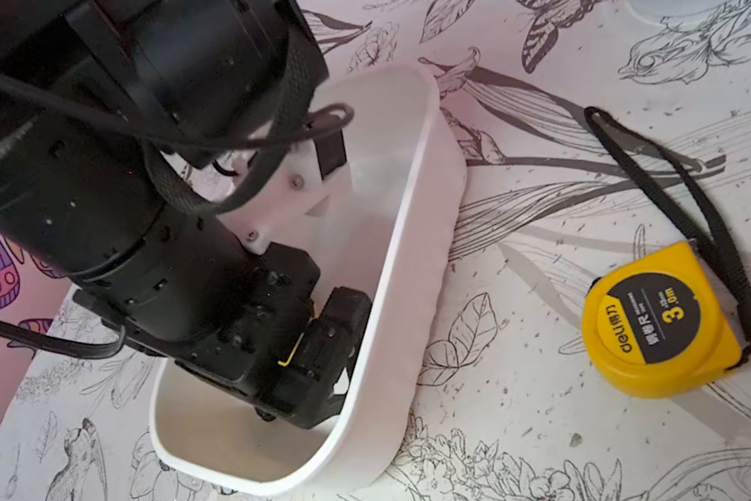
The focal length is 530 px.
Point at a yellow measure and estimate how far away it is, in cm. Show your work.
Position in the image: (660, 338)
Edges: (624, 267), (684, 391)
Size in the image = sqrt((684 - 624)^2 + (391 - 267)^2) = 138 px
Actual size: about 5.6 cm
Distance = focal length * actual size / size in the image = 530 * 5.6 / 138 = 21.5 cm
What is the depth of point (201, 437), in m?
0.323
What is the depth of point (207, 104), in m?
0.164
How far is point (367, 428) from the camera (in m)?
0.255
